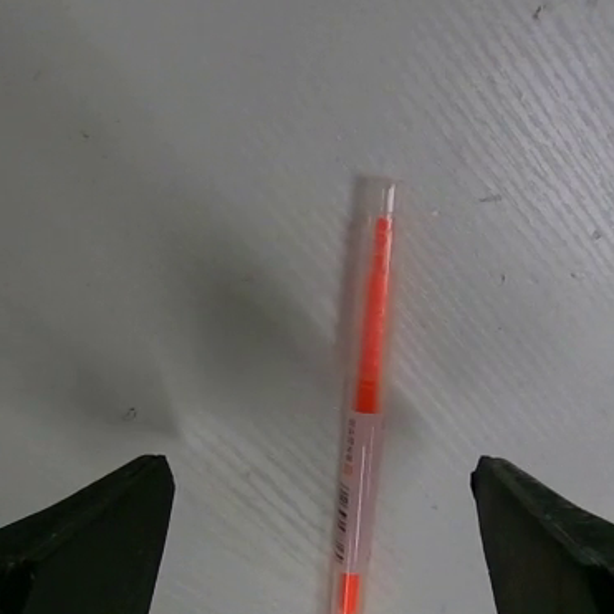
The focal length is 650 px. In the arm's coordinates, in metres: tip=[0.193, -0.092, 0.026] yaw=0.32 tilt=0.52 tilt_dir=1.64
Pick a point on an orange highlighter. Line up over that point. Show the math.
Orange highlighter: pixel (366, 379)
Going straight down, the gripper lands at: (313, 431)
Error right in the image ≈ 0.013 m
Error up in the image ≈ 0.014 m
Image right, in the arm's axes = (cos(yaw), sin(yaw)) = (cos(0.32), sin(0.32)) = (0.949, 0.315)
Image up, in the arm's axes = (-sin(yaw), cos(yaw)) = (-0.315, 0.949)
Move = error right · image right + error up · image up = 0.013 · (0.949, 0.315) + 0.014 · (-0.315, 0.949) = (0.008, 0.017) m
Goal = tip + move = (0.193, -0.092) + (0.008, 0.017) = (0.201, -0.075) m
Length of the move = √(0.008² + 0.017²) = 0.019 m
Already lined up (within 0.02 m)? 0.019 < 0.02, so yes
